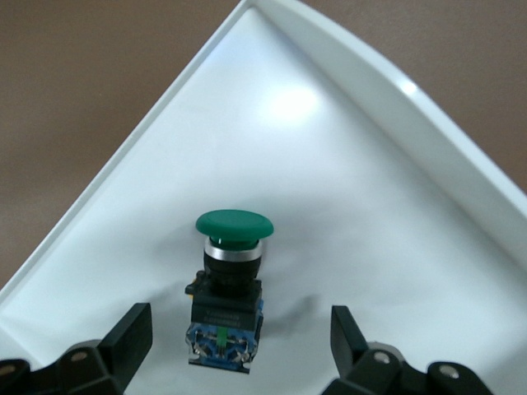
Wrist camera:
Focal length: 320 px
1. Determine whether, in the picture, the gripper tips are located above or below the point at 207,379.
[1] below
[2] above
2
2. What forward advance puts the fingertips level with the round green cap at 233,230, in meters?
0.018 meters
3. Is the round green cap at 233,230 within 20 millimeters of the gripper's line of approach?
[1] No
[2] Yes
1
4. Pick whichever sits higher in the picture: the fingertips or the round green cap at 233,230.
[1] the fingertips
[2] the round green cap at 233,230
2
